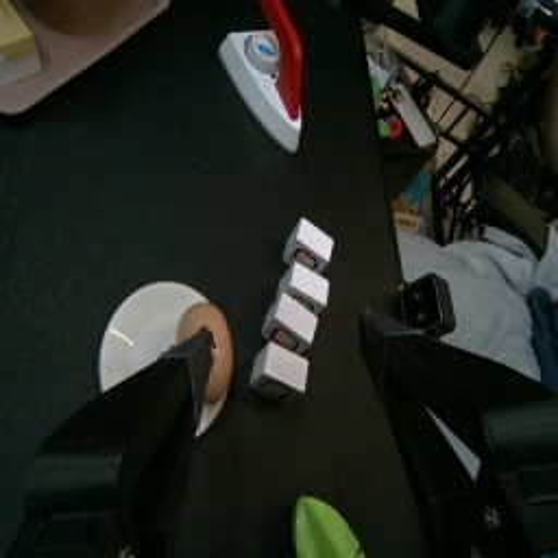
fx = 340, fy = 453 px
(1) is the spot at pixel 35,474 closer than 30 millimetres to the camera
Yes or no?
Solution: No
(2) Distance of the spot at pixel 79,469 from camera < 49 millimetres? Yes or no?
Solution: No
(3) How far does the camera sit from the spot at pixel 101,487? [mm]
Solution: 68 millimetres
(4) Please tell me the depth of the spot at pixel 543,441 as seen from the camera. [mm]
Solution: 72 millimetres
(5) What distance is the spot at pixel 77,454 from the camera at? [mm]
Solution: 70 millimetres
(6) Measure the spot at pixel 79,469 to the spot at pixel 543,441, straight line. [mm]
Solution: 97 millimetres
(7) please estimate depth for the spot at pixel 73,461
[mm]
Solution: 69 millimetres
